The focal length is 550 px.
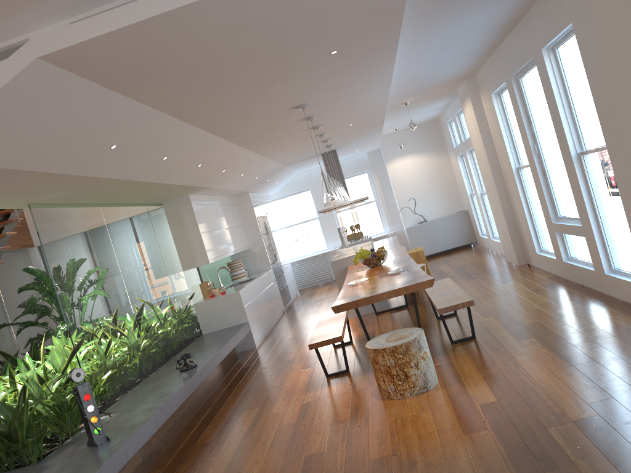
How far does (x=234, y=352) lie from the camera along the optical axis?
24.3 feet

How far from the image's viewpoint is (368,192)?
12.4m

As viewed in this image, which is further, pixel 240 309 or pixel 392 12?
pixel 240 309

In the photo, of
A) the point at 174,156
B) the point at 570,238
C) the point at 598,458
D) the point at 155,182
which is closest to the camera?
the point at 598,458

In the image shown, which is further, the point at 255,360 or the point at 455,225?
the point at 455,225

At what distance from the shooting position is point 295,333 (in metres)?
7.63

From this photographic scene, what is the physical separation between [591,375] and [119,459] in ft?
10.1

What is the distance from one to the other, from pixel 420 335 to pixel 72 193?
3145 mm

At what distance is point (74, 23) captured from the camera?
8.11ft

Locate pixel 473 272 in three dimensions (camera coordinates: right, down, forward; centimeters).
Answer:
(237, 54, 820)

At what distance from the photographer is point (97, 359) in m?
4.89

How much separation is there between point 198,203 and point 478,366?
4809 mm

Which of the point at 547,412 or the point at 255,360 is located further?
the point at 255,360

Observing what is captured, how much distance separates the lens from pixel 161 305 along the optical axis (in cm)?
652

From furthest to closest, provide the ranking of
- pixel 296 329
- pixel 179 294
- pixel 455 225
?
pixel 455 225, pixel 296 329, pixel 179 294

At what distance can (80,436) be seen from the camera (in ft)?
13.8

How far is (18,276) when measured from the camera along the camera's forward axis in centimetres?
793

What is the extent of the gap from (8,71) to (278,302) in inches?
292

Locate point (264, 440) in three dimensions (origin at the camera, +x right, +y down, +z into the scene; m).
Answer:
(-0.38, 1.50, 4.02)

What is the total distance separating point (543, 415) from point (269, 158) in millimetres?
5918

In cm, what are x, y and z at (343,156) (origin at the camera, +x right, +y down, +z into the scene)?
(58, -166, 1137)

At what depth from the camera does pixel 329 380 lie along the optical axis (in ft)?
16.3

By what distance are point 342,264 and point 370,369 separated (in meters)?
2.67
